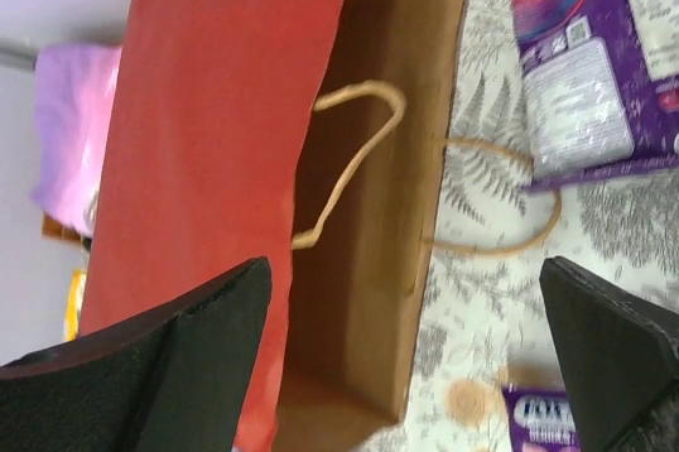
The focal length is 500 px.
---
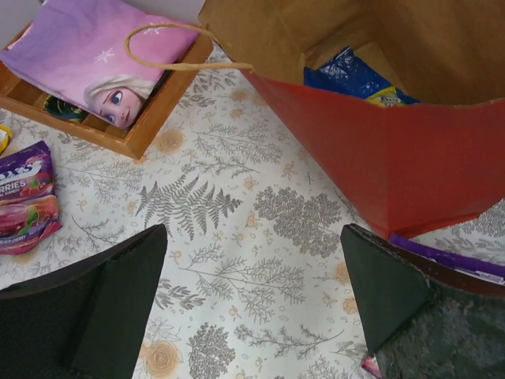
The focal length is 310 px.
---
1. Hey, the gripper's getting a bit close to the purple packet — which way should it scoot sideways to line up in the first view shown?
right
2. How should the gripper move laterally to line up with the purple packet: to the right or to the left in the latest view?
left
